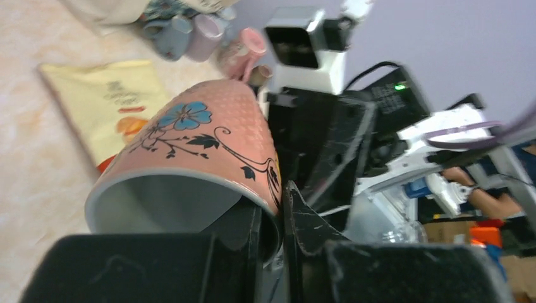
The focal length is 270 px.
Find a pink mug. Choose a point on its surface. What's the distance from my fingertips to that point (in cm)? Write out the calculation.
Where the fingertips would meet: pixel (272, 187), depth ≈ 14.9 cm
Pink mug: pixel (244, 50), depth ≈ 68.9 cm
Forward = object depth - fingertip depth = 68.9 - 14.9 = 54.0 cm
Right of the fingertips ≈ -6.9 cm
Down from the fingertips ≈ -27.4 cm
Distance = sqrt(forward^2 + right^2 + down^2) = sqrt(54.0^2 + (-6.9)^2 + (-27.4)^2) = 60.9 cm
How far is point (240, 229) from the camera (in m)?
0.081
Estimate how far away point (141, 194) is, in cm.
13.9
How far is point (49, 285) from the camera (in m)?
0.030
